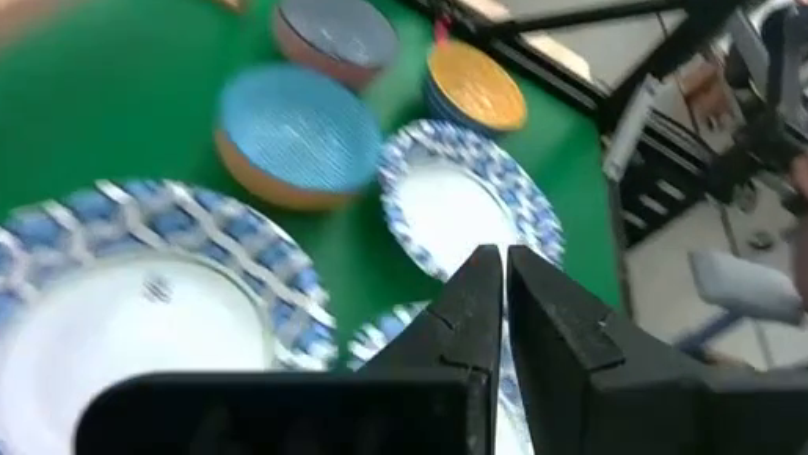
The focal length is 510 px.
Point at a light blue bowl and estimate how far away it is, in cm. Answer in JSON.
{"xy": [298, 124], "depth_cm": 41.0}
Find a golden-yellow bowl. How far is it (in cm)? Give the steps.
Pixel: (476, 83)
Edges: (432, 50), (523, 123)
Size in pixels = √((523 − 432)² + (123 − 50)²) = 117 px
Physical size ≈ 12.3 cm
Depth = focal length × physical size ÷ size in pixels = 510 × 12.3 ÷ 117 = 53.6 cm
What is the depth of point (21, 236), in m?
0.254
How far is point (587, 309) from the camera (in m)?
0.074
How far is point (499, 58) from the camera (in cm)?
71.7
